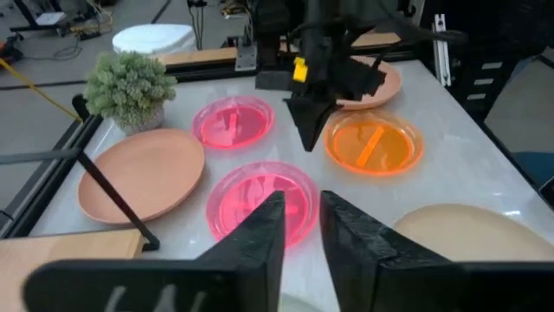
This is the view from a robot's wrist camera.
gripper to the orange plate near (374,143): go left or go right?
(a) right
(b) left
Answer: (a)
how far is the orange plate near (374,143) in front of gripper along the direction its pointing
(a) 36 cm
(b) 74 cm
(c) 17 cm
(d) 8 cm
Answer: (a)
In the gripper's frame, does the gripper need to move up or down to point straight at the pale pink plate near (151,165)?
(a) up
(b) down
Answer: (b)
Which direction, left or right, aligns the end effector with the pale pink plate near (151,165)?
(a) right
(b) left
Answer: (b)
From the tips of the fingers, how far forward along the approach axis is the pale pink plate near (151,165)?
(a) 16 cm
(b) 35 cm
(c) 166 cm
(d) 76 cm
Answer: (b)
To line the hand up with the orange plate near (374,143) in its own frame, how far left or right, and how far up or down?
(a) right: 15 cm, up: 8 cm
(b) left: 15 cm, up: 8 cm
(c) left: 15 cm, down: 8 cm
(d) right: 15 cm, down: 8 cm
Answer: (d)
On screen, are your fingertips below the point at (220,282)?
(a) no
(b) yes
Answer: (a)
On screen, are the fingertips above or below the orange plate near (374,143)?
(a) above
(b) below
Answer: (b)
